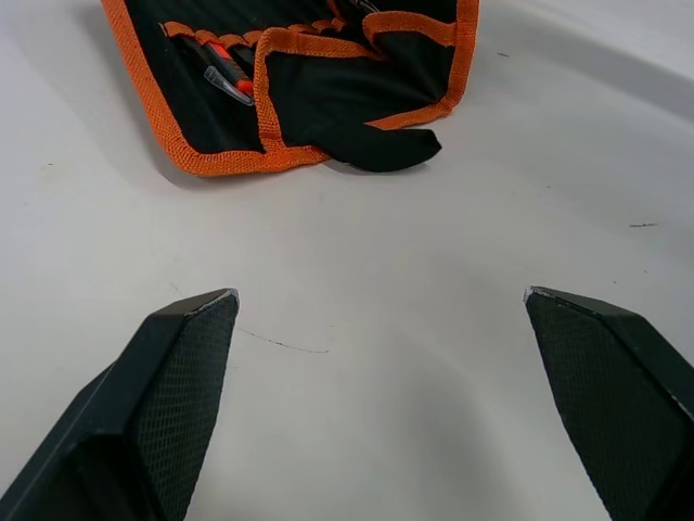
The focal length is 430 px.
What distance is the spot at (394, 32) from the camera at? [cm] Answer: The spot at (394, 32) sits 22.2 centimeters from the camera.
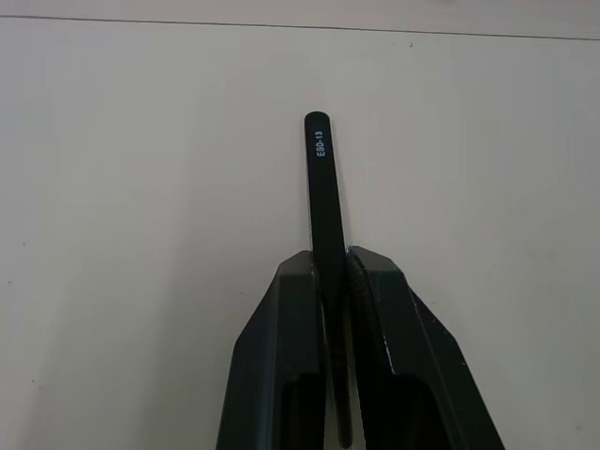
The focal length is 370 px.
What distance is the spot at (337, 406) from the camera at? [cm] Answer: The spot at (337, 406) sits 8.1 centimeters from the camera.
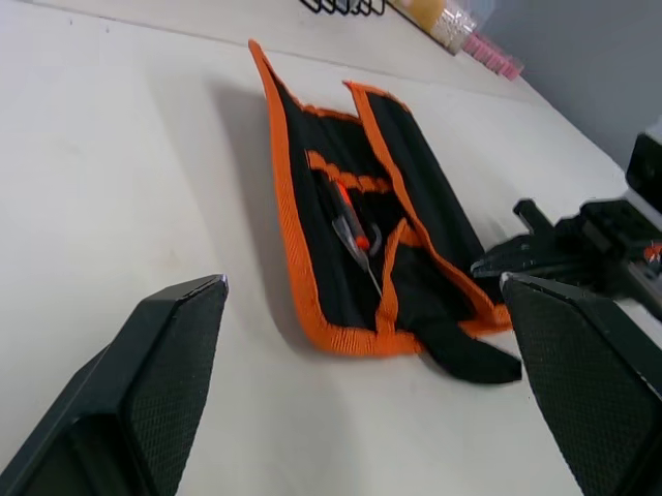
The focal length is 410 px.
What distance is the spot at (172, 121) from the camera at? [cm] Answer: The spot at (172, 121) sits 19.9 centimeters from the camera.
